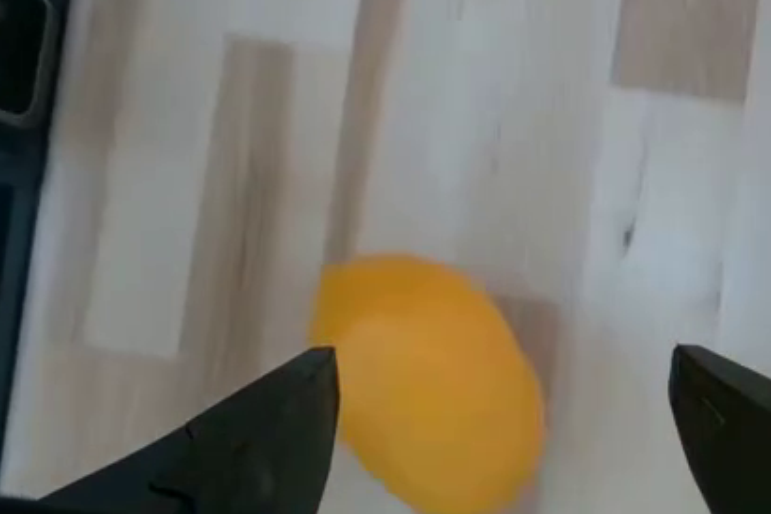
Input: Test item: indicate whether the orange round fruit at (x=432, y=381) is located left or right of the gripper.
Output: Left
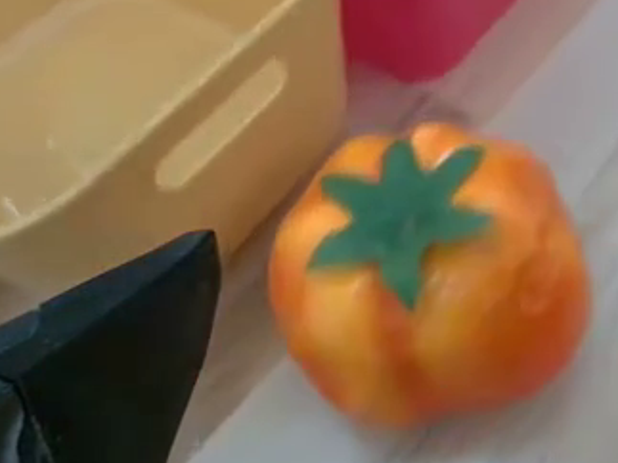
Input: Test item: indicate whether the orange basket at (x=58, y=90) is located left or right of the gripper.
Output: Left
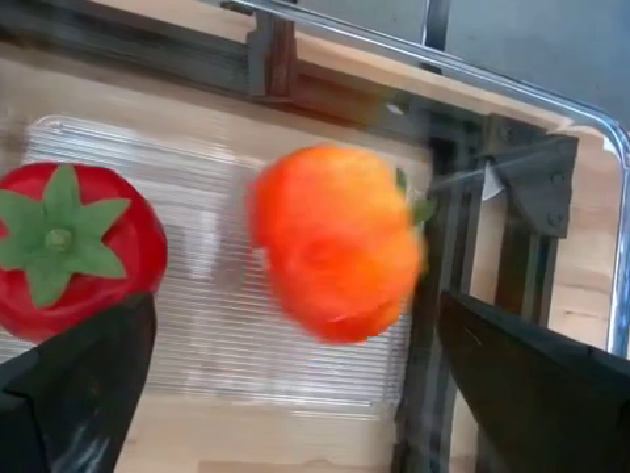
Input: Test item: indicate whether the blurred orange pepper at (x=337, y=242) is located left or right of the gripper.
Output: Right
